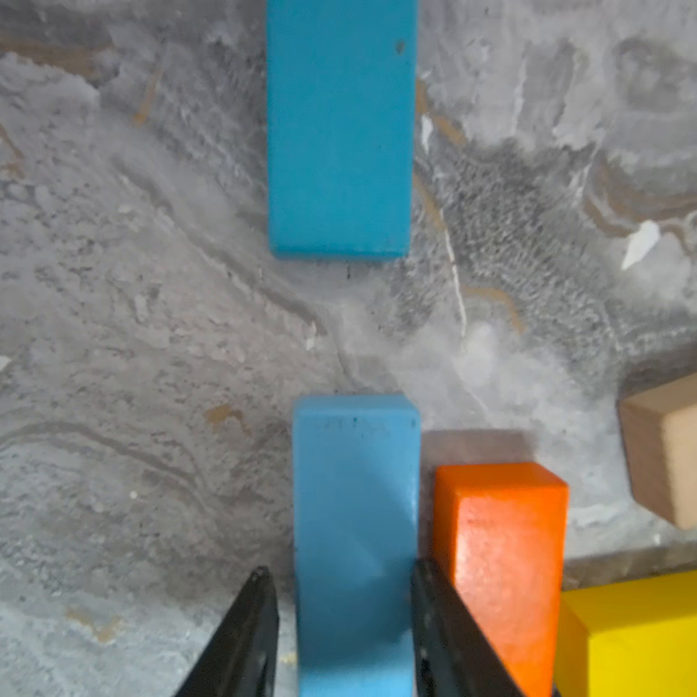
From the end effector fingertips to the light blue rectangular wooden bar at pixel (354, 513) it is 2.2 centimeters.
